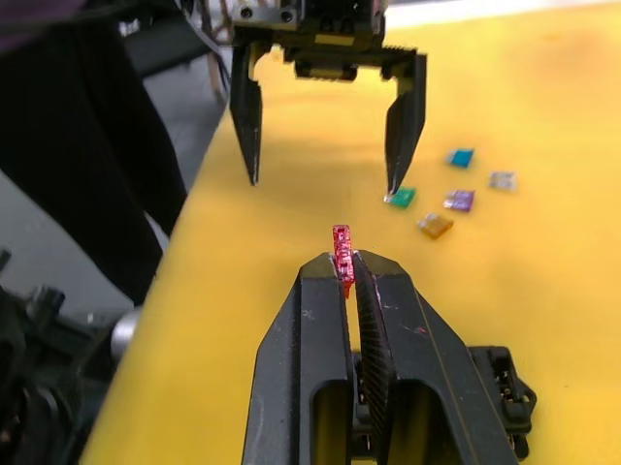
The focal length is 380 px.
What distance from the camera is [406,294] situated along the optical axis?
0.239 feet

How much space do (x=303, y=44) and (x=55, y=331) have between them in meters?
0.320

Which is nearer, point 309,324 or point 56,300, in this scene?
point 309,324

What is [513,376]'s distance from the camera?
6.42 inches

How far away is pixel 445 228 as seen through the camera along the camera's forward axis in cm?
25.6

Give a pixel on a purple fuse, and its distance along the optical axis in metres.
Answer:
(459, 200), 0.270 metres

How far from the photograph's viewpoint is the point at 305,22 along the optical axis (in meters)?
0.185

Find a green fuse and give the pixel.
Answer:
(400, 198)

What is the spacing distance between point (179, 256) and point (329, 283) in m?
0.221

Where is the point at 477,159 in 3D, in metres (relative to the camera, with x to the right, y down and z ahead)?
(0.134, -0.057, 0.302)

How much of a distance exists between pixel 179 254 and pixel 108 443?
0.405 ft

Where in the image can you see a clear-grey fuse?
[502,179]

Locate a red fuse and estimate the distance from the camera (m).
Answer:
(341, 244), 0.104 m

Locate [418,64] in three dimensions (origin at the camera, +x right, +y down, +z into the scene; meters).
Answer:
(0.055, -0.085, 0.193)

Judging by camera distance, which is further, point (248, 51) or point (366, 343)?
point (248, 51)

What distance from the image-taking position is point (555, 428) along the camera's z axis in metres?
0.175

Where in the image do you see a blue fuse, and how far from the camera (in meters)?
[461,157], 0.299 meters

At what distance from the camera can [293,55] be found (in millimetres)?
210

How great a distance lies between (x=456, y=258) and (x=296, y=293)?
0.632ft

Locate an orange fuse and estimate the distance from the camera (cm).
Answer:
(434, 224), 25.8 cm

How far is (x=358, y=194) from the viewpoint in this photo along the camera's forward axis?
0.288m

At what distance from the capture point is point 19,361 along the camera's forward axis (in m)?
0.262

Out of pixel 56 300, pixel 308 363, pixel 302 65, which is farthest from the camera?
pixel 56 300
